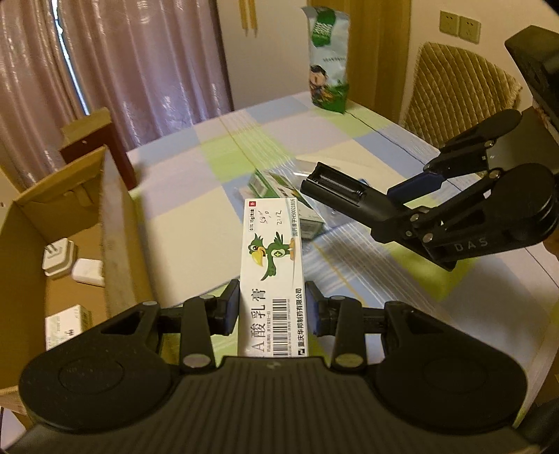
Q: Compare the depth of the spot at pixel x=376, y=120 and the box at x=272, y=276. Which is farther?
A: The spot at pixel x=376, y=120
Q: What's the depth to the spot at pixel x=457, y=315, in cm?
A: 24.1 cm
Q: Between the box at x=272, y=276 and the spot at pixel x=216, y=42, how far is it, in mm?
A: 1439 mm
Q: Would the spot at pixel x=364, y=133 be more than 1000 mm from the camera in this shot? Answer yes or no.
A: No
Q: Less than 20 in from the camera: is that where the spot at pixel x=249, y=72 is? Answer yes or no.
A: No
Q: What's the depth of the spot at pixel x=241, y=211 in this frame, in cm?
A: 39.1 cm
